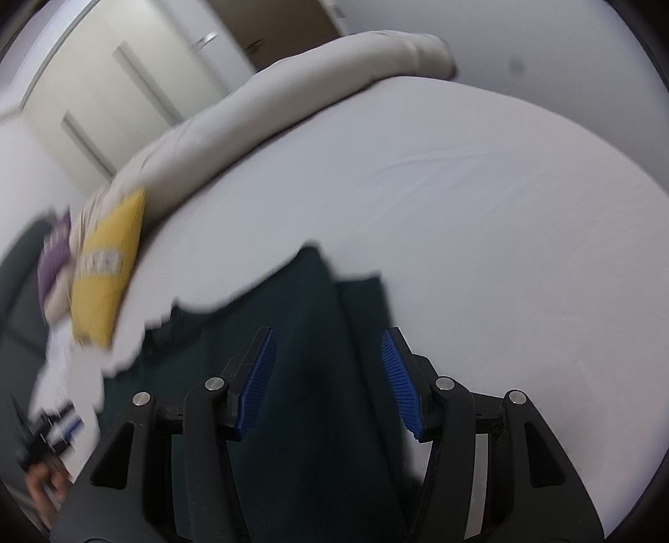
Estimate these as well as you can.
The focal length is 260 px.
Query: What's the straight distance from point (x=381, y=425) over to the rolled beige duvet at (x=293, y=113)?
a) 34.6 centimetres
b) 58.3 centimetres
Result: b
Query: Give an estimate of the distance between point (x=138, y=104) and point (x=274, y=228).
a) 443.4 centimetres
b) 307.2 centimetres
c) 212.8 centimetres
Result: c
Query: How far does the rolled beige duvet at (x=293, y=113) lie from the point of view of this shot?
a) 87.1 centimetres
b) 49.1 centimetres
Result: b
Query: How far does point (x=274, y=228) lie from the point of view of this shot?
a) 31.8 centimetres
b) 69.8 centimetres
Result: a
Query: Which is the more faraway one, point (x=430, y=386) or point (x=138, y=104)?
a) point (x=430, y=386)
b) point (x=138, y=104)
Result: b
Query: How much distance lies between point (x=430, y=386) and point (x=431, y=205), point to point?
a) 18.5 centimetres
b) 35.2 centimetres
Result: a
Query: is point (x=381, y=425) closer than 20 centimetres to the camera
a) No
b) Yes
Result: b
